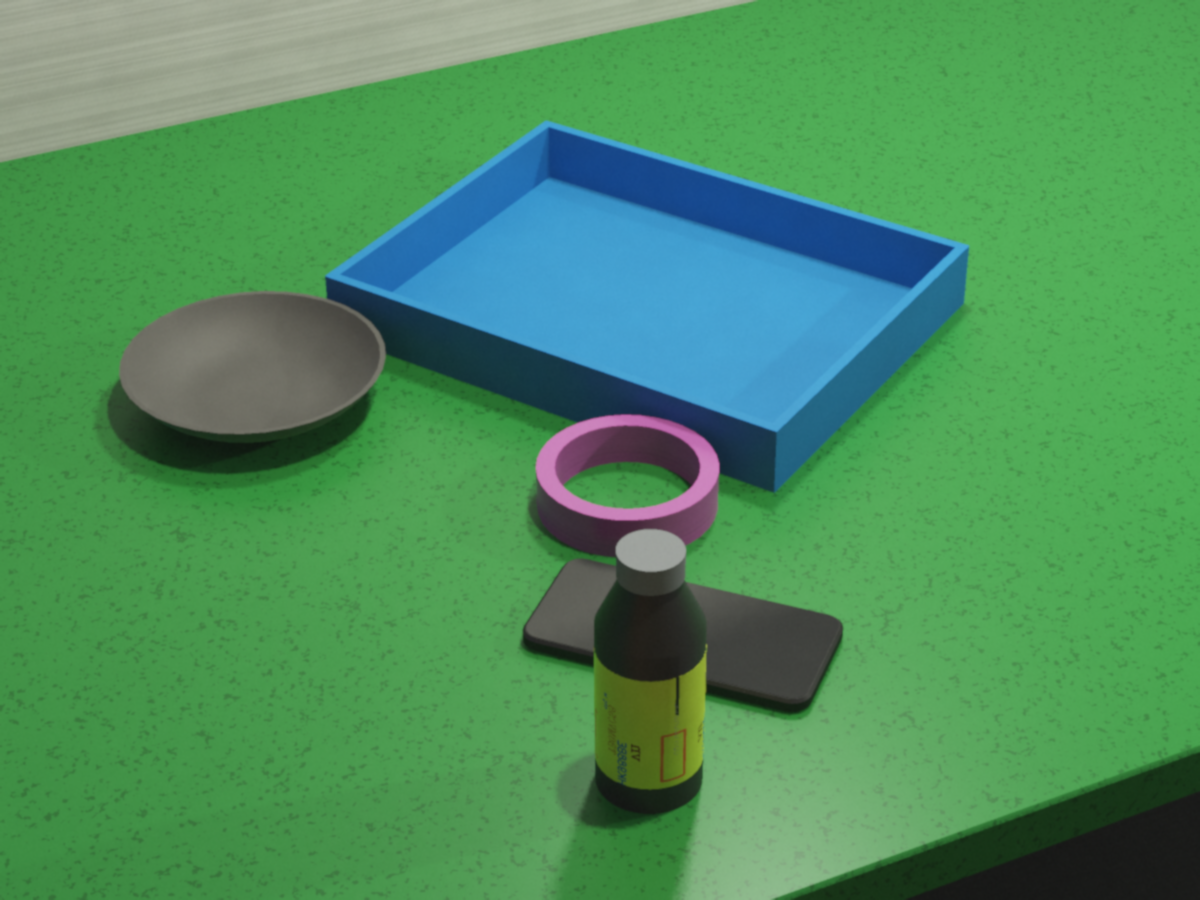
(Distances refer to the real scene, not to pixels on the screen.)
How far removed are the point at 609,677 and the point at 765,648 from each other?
5.53 inches

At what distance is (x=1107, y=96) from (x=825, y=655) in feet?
2.133

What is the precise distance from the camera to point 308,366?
1.426 meters

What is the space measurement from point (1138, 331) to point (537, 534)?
15.62 inches

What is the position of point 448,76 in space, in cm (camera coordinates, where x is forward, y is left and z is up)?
(173.8, 10.5, 25.8)

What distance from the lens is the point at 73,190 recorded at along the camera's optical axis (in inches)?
63.23

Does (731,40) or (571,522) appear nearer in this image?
(571,522)

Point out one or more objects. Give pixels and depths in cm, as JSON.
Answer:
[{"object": "bottle", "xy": [649, 679], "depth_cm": 108.3}, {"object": "tray", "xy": [656, 296], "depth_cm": 148.9}]

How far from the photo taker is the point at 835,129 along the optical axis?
167.0 cm

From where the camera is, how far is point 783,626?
1.224 meters

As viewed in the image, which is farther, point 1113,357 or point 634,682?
point 1113,357

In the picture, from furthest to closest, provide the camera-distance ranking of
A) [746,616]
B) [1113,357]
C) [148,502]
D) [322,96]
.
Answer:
[322,96] → [1113,357] → [148,502] → [746,616]

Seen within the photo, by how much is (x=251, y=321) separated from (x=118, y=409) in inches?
3.80

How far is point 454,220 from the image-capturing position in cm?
152.9

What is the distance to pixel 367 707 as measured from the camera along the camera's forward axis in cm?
118.8

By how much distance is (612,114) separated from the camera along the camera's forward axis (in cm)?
168.9

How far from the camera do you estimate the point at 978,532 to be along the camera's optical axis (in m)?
1.300

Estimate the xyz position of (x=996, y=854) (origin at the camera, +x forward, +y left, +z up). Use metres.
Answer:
(1.135, -0.179, -0.182)
